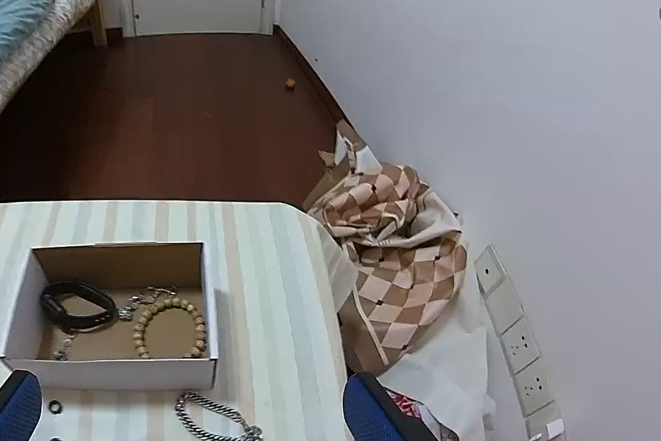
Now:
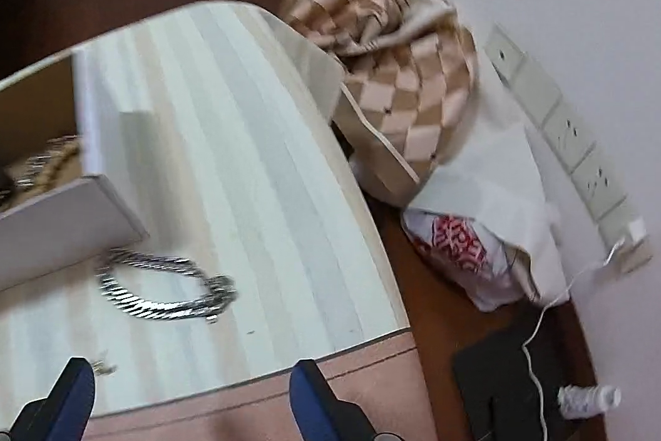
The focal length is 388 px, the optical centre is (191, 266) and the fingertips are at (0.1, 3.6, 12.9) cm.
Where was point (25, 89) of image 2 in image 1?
[157, 252]
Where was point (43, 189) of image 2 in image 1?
[142, 330]
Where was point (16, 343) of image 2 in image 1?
[97, 431]
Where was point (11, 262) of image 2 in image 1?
[120, 380]
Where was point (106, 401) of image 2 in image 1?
out of view
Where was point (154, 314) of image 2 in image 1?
[208, 439]
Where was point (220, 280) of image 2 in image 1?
[254, 429]
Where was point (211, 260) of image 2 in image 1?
[251, 416]
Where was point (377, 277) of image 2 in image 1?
out of view
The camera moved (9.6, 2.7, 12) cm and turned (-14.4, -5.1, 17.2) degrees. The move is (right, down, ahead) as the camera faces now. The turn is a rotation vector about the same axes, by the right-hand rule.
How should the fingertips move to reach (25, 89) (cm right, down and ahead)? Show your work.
Match in image 1: (157, 252)
Lens distortion: too large to triangulate
Depth by eye ≈ 23.4 cm
Right of the camera ≈ -11.6 cm
Down from the camera ≈ -12.5 cm
From the fingertips = (right, down, depth) − fingertips = (-11.6, -12.5, 23.4) − (0.1, 3.6, 12.9) = (-11.7, -16.1, 10.5) cm
Between the fingers? no
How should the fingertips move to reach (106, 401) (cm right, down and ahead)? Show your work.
Match in image 1: out of view, so can't triangulate
Depth by eye ≈ 20.4 cm
Right of the camera ≈ -4.7 cm
Down from the camera ≈ 7.5 cm
From the fingertips = (right, down, depth) − fingertips = (-4.7, 7.5, 20.4) − (0.1, 3.6, 12.9) = (-4.8, 3.9, 7.5) cm
Between the fingers? no
